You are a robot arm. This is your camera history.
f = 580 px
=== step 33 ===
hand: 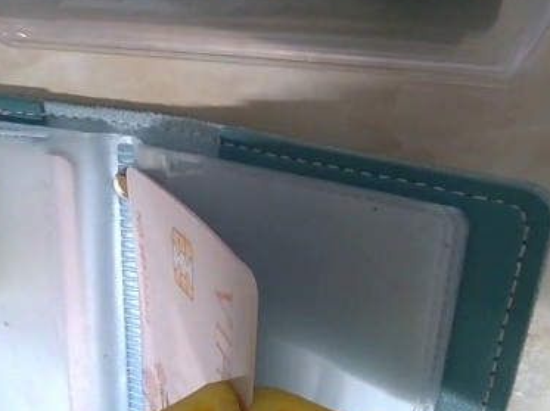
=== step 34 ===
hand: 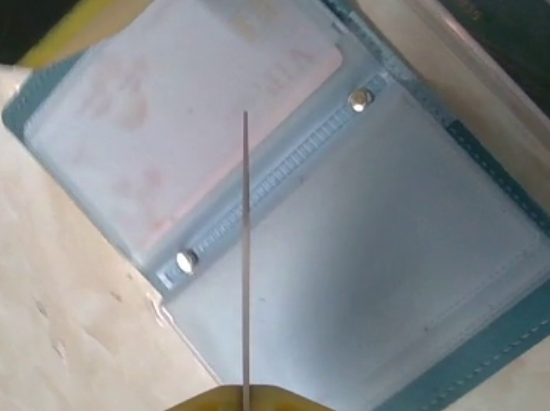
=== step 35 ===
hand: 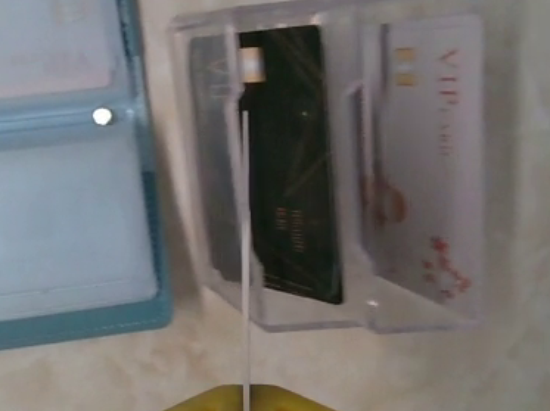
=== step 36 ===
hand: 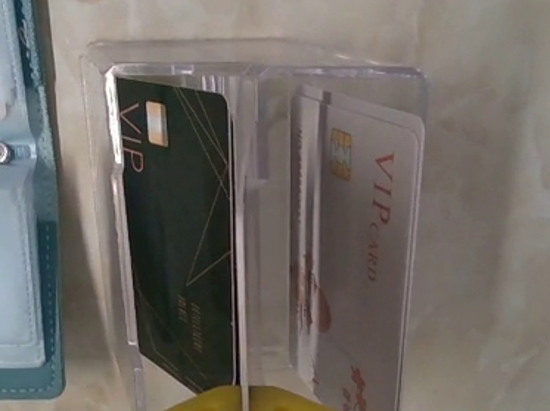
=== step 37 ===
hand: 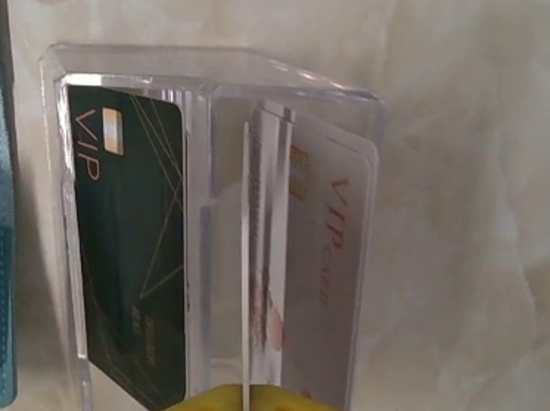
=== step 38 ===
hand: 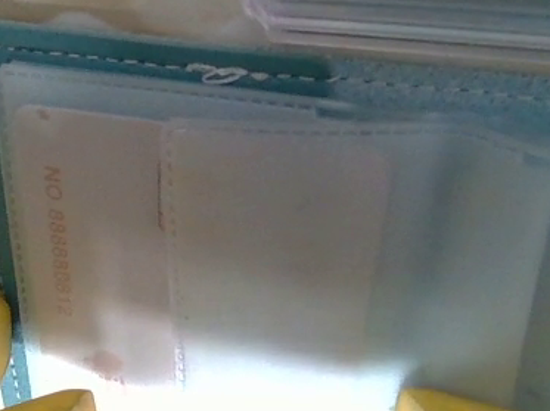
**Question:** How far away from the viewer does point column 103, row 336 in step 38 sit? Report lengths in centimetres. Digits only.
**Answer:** 9.7

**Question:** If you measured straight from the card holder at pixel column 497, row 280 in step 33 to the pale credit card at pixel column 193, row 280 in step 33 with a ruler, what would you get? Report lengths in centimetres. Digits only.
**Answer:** 4.9

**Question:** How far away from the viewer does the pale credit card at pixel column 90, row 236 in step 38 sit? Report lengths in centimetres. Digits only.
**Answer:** 9.0

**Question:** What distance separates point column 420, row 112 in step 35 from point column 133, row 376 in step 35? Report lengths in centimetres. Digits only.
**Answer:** 15.4

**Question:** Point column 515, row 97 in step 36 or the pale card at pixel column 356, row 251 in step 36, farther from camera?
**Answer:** point column 515, row 97 in step 36

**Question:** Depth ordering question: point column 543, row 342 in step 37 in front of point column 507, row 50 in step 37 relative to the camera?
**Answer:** no

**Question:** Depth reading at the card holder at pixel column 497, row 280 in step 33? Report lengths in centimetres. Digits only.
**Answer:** 9.1

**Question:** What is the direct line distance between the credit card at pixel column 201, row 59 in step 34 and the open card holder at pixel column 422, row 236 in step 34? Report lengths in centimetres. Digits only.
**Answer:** 7.9

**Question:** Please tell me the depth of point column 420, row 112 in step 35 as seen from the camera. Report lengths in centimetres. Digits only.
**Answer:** 17.9

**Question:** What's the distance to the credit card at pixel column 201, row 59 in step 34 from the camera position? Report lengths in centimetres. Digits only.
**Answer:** 16.7

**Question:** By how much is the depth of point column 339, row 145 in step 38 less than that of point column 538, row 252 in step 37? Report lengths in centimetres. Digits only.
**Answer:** 11.8

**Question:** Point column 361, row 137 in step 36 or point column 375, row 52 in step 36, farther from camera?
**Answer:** point column 375, row 52 in step 36

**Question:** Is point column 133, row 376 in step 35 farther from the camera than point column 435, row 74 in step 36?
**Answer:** yes

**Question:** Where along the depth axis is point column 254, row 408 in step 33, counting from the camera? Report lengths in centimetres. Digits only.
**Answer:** 8.1

